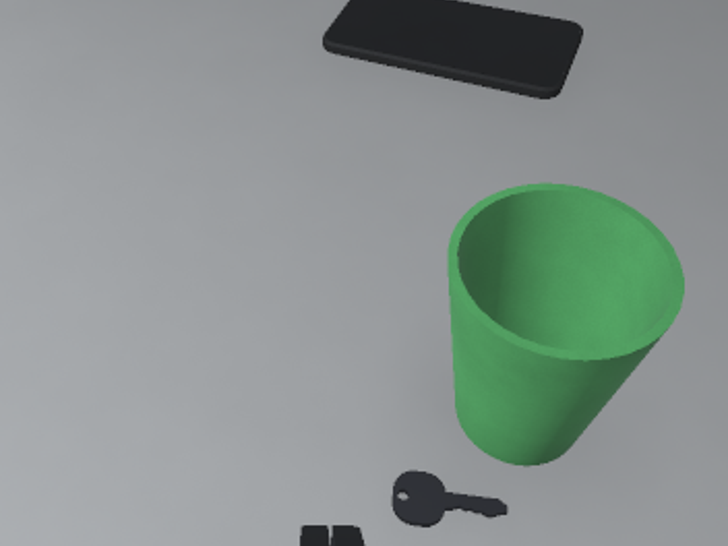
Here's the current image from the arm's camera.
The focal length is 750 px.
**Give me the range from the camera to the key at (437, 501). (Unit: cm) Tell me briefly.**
I'd estimate 27.8 centimetres.

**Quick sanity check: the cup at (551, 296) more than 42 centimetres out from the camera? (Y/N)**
N.

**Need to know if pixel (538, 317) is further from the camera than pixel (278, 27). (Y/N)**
N.

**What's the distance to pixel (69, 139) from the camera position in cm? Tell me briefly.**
Approximately 40.5 centimetres.

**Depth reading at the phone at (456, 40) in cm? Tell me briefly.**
44.0 centimetres, roughly.

